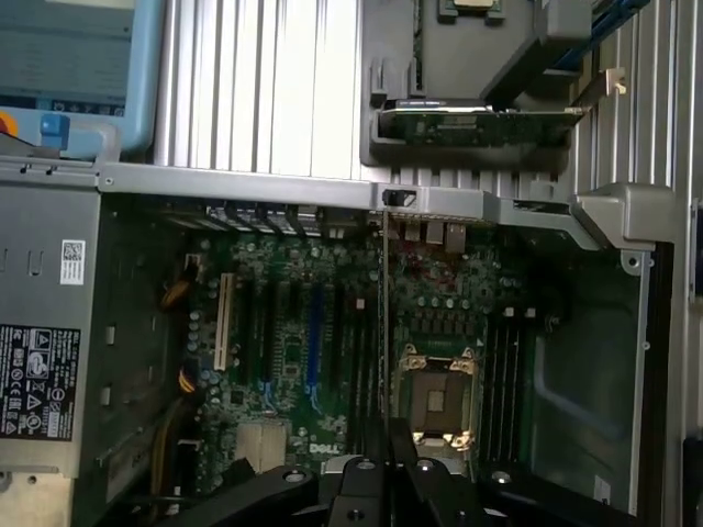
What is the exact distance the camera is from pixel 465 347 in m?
0.404

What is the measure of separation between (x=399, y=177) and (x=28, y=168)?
0.297 metres

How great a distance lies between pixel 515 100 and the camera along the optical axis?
16.60 inches

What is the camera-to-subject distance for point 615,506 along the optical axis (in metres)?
0.282

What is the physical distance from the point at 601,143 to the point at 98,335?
0.474 m

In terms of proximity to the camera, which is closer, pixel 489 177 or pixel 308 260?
pixel 308 260

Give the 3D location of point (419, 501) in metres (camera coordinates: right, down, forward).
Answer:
(0.015, 0.050, 0.092)

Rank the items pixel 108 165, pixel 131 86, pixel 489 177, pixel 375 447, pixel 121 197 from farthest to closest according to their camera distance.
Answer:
pixel 489 177, pixel 131 86, pixel 121 197, pixel 108 165, pixel 375 447

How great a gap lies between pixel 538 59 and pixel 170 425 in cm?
38.5

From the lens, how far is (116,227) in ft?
0.877

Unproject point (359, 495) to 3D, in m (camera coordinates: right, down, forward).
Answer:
(0.002, 0.049, 0.092)

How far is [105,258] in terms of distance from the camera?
10.21 inches

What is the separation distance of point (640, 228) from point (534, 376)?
193 mm

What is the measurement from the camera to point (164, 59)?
415mm

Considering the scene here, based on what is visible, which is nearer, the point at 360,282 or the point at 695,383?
the point at 360,282

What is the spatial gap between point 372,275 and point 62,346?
0.246 meters

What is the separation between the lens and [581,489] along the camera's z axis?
1.051 ft

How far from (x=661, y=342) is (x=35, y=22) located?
0.551 m

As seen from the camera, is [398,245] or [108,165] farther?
[398,245]

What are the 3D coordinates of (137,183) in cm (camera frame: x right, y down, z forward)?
(-12.1, -4.8, 24.5)

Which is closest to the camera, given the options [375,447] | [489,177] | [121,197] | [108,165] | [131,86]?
[375,447]

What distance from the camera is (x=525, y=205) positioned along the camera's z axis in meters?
0.273

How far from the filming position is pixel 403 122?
360 mm
